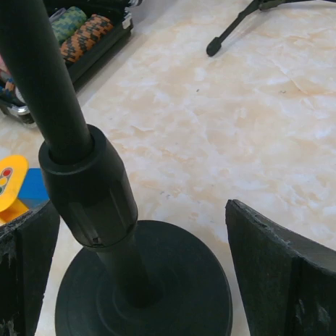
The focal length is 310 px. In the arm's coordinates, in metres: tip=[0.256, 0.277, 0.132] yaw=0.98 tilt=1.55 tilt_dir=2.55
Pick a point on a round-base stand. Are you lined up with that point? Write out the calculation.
Round-base stand: pixel (144, 289)
Going straight down, the gripper lands at: (163, 266)
Gap right in the image ≈ -0.008 m
Gap up in the image ≈ -0.022 m
Image right, in the arm's axes = (cos(yaw), sin(yaw)) = (cos(0.98), sin(0.98)) = (0.557, 0.830)
Image up, in the arm's axes = (-sin(yaw), cos(yaw)) = (-0.830, 0.557)
Move = gap right · image right + gap up · image up = -0.008 · (0.557, 0.830) + (-0.022) · (-0.830, 0.557) = (0.014, -0.019) m
Target = tip + move = (0.256, 0.277) + (0.014, -0.019) = (0.270, 0.258) m
Distance to move = √(0.014² + (-0.019)²) = 0.024 m
Lined up (within 0.02 m)? 0.024 ≥ 0.02, so no
